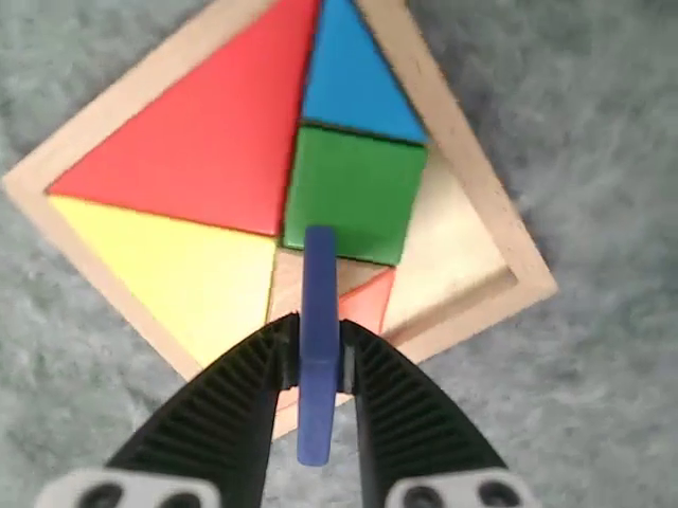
The distance from the camera to the green square is fourteen centimetres.
From the image, the width of the green square is estimated at four centimetres.
Of the light blue triangle at (354, 92) and the yellow triangle at (201, 277), the shallower in depth is the light blue triangle.
As far as I can tell, the red triangle at (203, 158) is fifteen centimetres from the camera.
